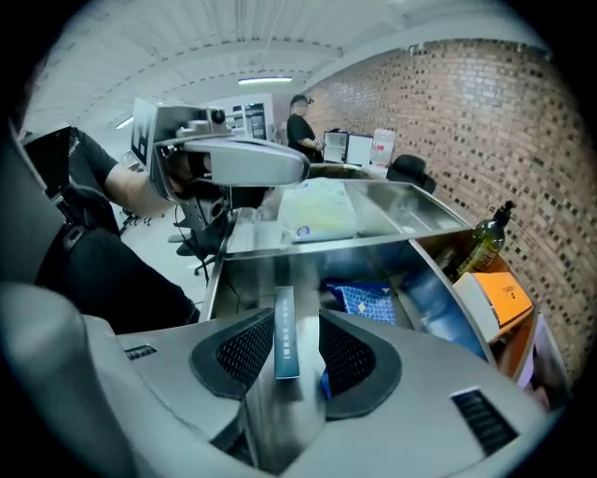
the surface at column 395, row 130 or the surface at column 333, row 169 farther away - the surface at column 395, row 130
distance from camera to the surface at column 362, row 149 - 2.55 metres
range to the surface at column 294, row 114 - 2.14 metres
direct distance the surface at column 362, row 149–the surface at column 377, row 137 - 0.56 metres
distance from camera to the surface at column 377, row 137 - 2.00 metres
